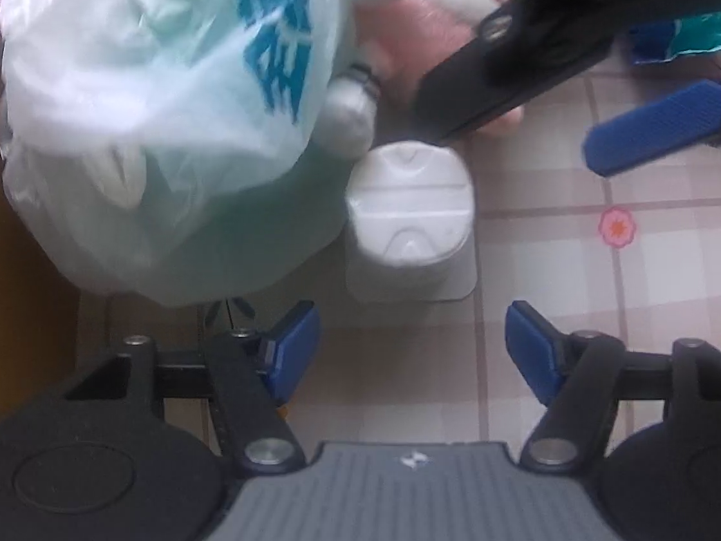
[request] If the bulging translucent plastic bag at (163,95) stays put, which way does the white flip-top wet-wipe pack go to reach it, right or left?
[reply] Left.
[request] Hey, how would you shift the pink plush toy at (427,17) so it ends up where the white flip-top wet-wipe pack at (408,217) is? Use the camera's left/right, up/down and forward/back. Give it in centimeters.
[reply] Left: 0.7 centimetres, down: 7.7 centimetres, back: 0.2 centimetres.
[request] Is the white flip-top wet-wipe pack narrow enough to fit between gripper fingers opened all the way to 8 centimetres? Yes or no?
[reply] Yes.
